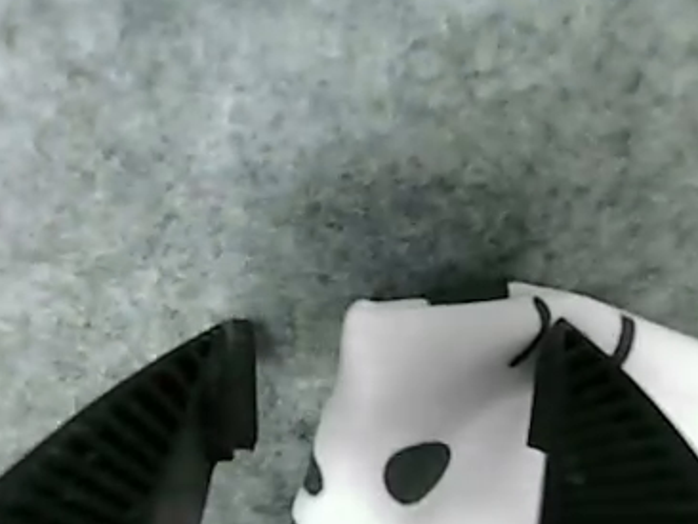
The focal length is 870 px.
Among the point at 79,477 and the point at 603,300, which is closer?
the point at 79,477

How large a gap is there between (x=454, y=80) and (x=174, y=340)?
2.06 inches

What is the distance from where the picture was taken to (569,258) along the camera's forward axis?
0.121 metres

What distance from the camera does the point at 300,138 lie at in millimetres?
108

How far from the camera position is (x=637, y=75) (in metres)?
0.109

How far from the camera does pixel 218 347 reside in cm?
11.7

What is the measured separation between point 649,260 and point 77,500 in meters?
0.080

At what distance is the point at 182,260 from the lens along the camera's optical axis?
116 millimetres

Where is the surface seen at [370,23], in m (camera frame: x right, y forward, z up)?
(0.003, 0.102, 0.028)

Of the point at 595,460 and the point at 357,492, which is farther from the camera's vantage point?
the point at 357,492

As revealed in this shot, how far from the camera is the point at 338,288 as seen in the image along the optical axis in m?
0.120

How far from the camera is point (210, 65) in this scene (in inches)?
4.04

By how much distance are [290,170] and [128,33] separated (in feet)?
0.087

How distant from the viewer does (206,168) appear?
10.9cm

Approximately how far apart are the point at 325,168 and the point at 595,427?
0.045m

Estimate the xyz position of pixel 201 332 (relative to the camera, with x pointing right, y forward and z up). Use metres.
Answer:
(-0.021, 0.121, -0.010)

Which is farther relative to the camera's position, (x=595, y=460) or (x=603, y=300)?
(x=603, y=300)

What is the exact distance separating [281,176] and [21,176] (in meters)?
0.033

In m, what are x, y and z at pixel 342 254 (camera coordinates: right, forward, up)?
(-0.001, 0.118, 0.001)

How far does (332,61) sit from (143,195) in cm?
3.0

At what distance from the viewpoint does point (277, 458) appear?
0.439 feet
